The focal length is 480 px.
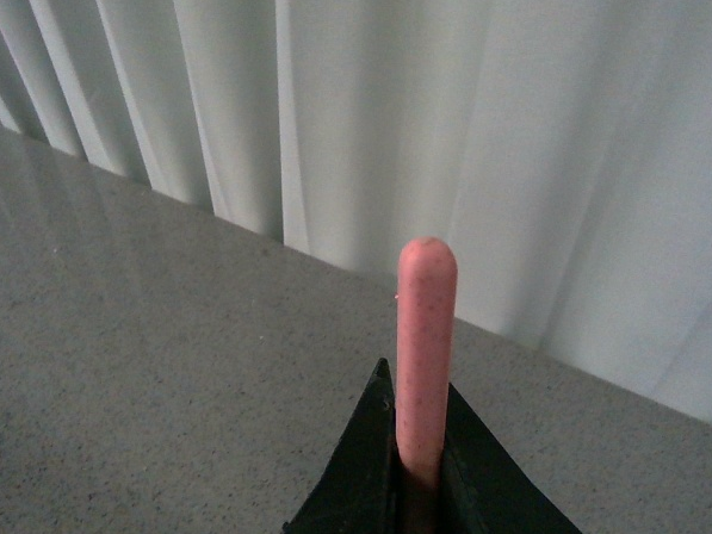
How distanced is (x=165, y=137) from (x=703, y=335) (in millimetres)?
626

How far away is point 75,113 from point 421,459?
0.805 m

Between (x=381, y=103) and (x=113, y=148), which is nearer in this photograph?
(x=381, y=103)

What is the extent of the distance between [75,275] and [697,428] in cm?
66.4

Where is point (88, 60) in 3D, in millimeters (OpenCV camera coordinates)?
(-358, -277, 628)

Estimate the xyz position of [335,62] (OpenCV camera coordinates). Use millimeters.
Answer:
(-19, -188, 434)

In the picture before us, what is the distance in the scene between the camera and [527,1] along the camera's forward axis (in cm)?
32.0

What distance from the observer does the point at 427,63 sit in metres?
0.422

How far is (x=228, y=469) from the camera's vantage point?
1.218ft

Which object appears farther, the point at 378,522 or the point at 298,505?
the point at 298,505

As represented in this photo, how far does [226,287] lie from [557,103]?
392mm

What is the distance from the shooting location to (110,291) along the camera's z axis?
1.797 feet

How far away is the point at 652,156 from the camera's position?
0.344m

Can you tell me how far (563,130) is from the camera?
0.362 meters

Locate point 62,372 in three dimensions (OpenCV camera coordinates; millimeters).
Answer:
(-281, 101, 450)

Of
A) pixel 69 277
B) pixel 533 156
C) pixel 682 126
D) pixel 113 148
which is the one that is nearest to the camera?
pixel 682 126

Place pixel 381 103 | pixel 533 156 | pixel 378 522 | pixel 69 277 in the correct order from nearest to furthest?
pixel 378 522 < pixel 533 156 < pixel 381 103 < pixel 69 277

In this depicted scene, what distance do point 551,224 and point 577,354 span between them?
14.9cm

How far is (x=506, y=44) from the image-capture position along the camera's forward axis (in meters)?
0.341

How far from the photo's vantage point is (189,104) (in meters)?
0.591

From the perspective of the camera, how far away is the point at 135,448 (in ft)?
1.262

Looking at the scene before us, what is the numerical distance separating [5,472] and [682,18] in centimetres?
58.8

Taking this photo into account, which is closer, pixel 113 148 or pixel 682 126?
pixel 682 126
